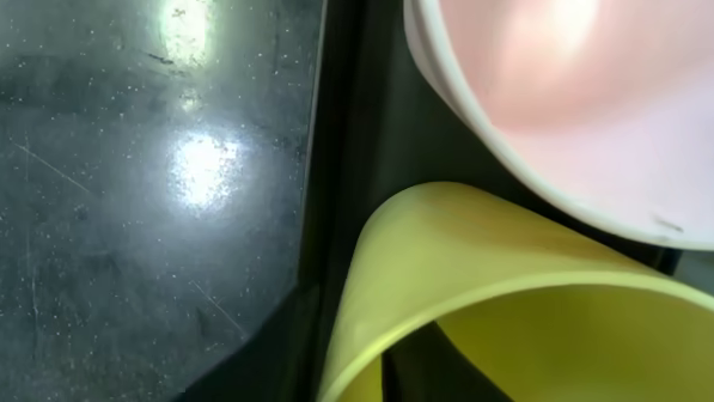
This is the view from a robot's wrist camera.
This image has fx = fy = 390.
Question: The pink cup seen at (578, 79) - right of the hand or not?
Answer: yes

Question: The pink cup seen at (578, 79): how far above or below the gripper axis, as the wrist camera sees it? Roughly is fine.
Answer: 52 mm up

Question: How much more must the gripper move forward for its fingers to be level with the pink cup seen at (578, 79)? Roughly is fine.
Answer: 53 mm

